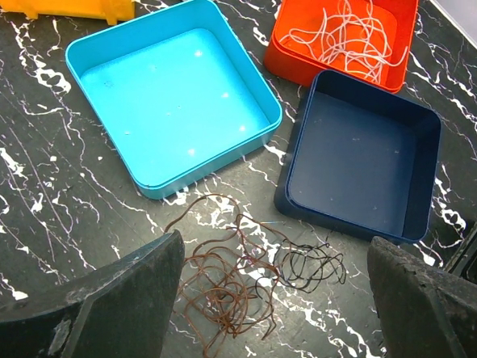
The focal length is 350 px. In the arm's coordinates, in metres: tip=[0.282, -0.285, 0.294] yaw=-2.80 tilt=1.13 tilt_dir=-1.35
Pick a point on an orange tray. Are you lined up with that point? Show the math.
Orange tray: pixel (292, 64)
Spot straight below the gripper: (214, 266)
Offset right in the picture ≈ 0.083 m
Offset up in the picture ≈ 0.255 m
Picture right, in the arm's axes = (cos(yaw), sin(yaw)) = (cos(-2.80), sin(-2.80)) = (-0.942, -0.335)
Picture up, in the arm's axes = (-sin(yaw), cos(yaw)) = (0.335, -0.942)
Move = offset right × picture right + offset up × picture up = 0.083 × (-0.942, -0.335) + 0.255 × (0.335, -0.942) = (0.007, -0.268) m
New position = tip + move = (0.282, -0.285) + (0.007, -0.268) = (0.289, -0.553) m
Distance to move = √(0.007² + (-0.268)²) = 0.268 m
Lined up (within 0.02 m)? 0.268 ≥ 0.02, so no
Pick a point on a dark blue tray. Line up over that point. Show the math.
Dark blue tray: pixel (358, 170)
Spot straight below the gripper: (214, 266)
Offset right in the picture ≈ 0.188 m
Offset up in the picture ≈ 0.133 m
Picture right, in the arm's axes = (cos(yaw), sin(yaw)) = (cos(-2.80), sin(-2.80)) = (-0.942, -0.335)
Picture up, in the arm's axes = (-sin(yaw), cos(yaw)) = (0.335, -0.942)
Move = offset right × picture right + offset up × picture up = 0.188 × (-0.942, -0.335) + 0.133 × (0.335, -0.942) = (-0.133, -0.188) m
New position = tip + move = (0.282, -0.285) + (-0.133, -0.188) = (0.149, -0.473) m
Distance to move = √((-0.133)² + (-0.188)²) = 0.230 m
Already lined up (within 0.02 m)? 0.230 ≥ 0.02, so no
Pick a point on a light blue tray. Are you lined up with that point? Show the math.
Light blue tray: pixel (185, 104)
Spot straight below the gripper: (214, 266)
Offset right in the picture ≈ -0.046 m
Offset up in the picture ≈ 0.199 m
Picture right, in the arm's axes = (cos(yaw), sin(yaw)) = (cos(-2.80), sin(-2.80)) = (-0.942, -0.335)
Picture up, in the arm's axes = (-sin(yaw), cos(yaw)) = (0.335, -0.942)
Move = offset right × picture right + offset up × picture up = -0.046 × (-0.942, -0.335) + 0.199 × (0.335, -0.942) = (0.110, -0.172) m
New position = tip + move = (0.282, -0.285) + (0.110, -0.172) = (0.392, -0.457) m
Distance to move = √(0.110² + (-0.172)²) = 0.204 m
Lined up (within 0.02 m)? 0.204 ≥ 0.02, so no
